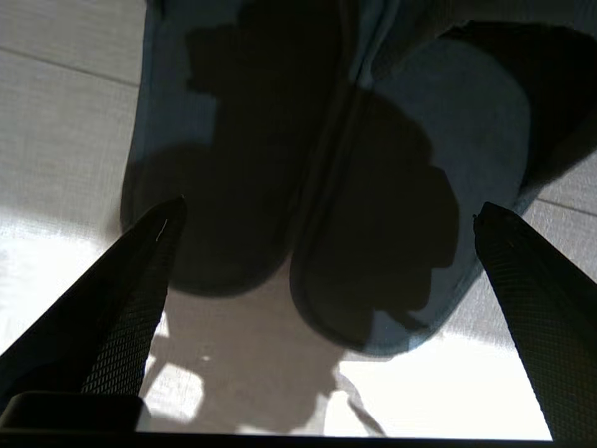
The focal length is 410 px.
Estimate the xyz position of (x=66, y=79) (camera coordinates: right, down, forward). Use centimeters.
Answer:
(-10.5, -6.6, 18.3)

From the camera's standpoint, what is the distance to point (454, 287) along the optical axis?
0.635 feet

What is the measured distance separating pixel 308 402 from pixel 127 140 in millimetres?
158

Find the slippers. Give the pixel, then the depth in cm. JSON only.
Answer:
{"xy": [333, 186], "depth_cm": 18.9}

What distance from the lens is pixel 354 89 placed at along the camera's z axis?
17.8cm

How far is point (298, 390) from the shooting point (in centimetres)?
20.7

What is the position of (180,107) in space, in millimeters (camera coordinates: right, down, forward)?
(-54, -53, 185)

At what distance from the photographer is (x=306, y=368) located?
0.205m

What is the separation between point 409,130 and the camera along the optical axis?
18.1 centimetres

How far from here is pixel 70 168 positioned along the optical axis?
0.191 metres

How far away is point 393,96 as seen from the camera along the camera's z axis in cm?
17.8

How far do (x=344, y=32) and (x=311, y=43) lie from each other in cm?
1.5

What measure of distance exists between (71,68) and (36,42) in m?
0.019

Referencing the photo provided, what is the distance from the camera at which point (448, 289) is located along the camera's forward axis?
194 mm

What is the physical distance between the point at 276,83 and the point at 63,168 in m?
0.109
